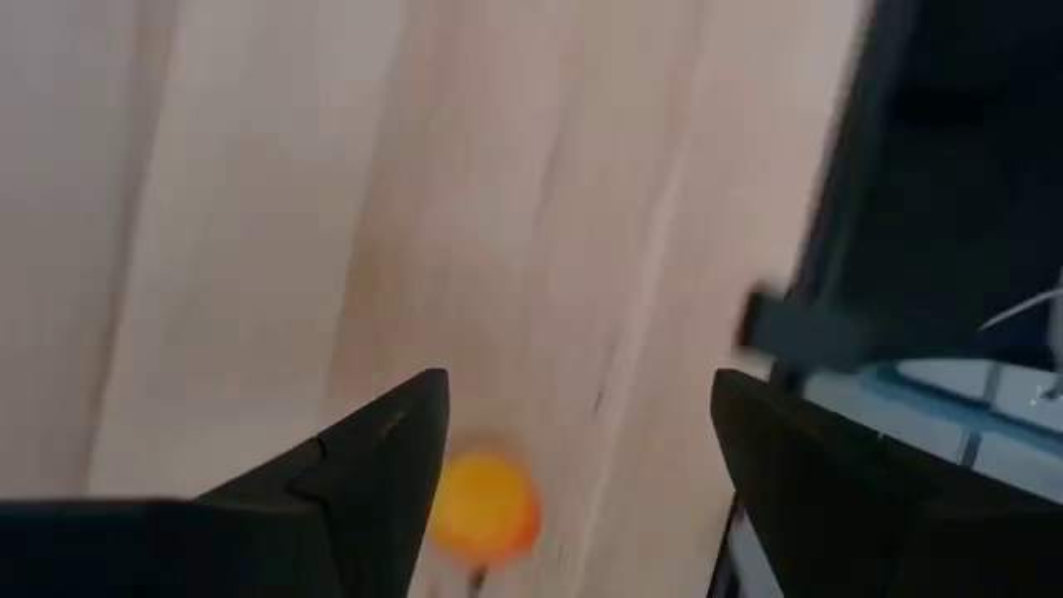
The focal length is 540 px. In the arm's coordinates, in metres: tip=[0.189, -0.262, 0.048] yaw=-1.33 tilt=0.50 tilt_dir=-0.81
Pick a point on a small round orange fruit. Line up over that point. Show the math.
Small round orange fruit: pixel (485, 520)
Going straight down, the gripper lands at: (490, 350)
Gap right in the picture ≈ -0.004 m
Gap up in the picture ≈ -0.051 m
Picture right, in the arm's axes = (cos(yaw), sin(yaw)) = (cos(-1.33), sin(-1.33)) = (0.238, -0.971)
Picture up, in the arm's axes = (-sin(yaw), cos(yaw)) = (0.971, 0.238)
Move = gap right · picture right + gap up · picture up = -0.004 · (0.238, -0.971) + (-0.051) · (0.971, 0.238) = (-0.050, -0.008) m
New position = tip + move = (0.189, -0.262) + (-0.050, -0.008) = (0.139, -0.270) m
Distance to move = √((-0.050)² + (-0.008)²) = 0.051 m
Lined up before the move (within 0.02 m)? 0.051 ≥ 0.02, so no
